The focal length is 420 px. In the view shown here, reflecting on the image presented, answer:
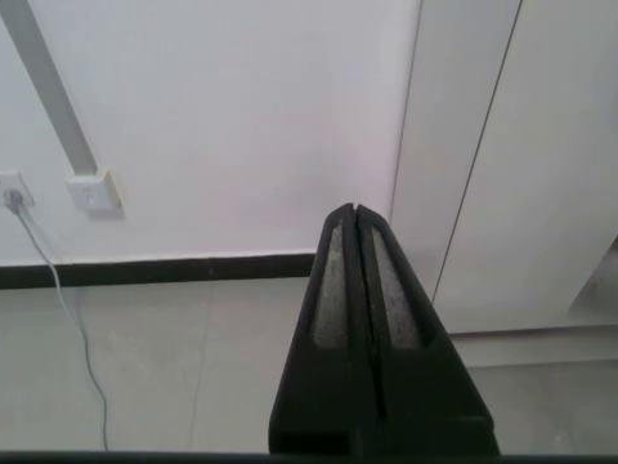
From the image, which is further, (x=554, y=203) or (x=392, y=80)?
(x=392, y=80)

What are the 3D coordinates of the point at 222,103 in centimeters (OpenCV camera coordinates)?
(-15.8, -23.2, 76.2)

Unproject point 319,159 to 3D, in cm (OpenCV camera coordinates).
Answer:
(2.1, -14.7, 84.5)

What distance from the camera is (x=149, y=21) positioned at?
67.0 cm

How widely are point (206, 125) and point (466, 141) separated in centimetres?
47.5

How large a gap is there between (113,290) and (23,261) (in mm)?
202

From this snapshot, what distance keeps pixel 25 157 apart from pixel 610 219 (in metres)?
1.021

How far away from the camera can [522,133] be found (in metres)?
0.498

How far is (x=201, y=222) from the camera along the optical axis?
0.926 m

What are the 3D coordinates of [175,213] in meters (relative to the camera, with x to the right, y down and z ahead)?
(-0.288, -0.040, 0.906)

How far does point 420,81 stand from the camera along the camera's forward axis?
68.2 centimetres

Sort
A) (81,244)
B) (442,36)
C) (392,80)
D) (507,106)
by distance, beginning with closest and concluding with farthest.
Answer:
(507,106), (442,36), (392,80), (81,244)

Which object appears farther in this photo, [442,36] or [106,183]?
[106,183]

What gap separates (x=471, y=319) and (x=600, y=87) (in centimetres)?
44.2

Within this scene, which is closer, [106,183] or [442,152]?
[442,152]

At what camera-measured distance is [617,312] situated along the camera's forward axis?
0.833 meters

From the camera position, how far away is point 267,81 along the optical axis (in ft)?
2.440

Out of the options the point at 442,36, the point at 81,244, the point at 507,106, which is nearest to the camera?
the point at 507,106

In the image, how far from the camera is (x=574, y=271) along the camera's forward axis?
0.694 meters

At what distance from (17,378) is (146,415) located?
29.4 cm

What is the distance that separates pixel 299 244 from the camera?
0.989 metres

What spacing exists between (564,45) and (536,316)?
0.524 m

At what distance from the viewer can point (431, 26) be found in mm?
617
